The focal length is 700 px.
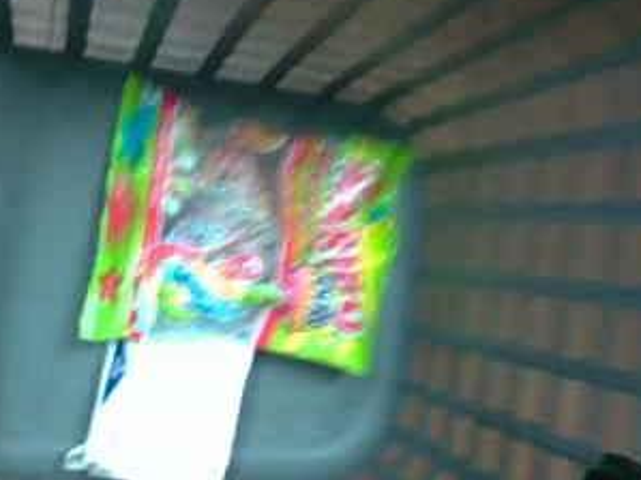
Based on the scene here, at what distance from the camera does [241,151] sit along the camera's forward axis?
1.240 feet

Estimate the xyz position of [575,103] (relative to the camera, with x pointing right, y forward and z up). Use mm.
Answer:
(105, 308, 57)

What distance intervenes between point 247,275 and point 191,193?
0.052m

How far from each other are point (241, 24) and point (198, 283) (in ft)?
0.420

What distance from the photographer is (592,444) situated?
0.293 m

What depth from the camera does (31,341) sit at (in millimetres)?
352

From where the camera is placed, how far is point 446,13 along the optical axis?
0.286m

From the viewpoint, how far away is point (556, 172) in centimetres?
32.4

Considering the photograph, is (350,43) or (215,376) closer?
(350,43)

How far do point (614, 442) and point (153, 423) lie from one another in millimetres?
215

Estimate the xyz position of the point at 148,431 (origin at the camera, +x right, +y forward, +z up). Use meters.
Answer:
(-0.091, 0.358, -0.101)

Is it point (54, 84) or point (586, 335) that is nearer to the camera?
point (586, 335)

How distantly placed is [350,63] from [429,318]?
150mm

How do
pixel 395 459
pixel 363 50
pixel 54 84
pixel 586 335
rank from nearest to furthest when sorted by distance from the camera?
pixel 586 335 → pixel 363 50 → pixel 54 84 → pixel 395 459

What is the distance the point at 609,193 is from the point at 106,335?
0.238m

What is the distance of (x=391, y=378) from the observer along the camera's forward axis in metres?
0.422

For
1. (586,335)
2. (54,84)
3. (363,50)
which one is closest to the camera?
(586,335)

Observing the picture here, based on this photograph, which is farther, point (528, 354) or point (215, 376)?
point (215, 376)

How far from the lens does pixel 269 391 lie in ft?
1.308

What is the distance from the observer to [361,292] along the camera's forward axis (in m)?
0.395

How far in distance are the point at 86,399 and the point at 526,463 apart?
22.0 cm

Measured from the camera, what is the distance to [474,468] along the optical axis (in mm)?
352

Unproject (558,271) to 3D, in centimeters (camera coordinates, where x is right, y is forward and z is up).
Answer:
(10.3, 32.0, -1.4)
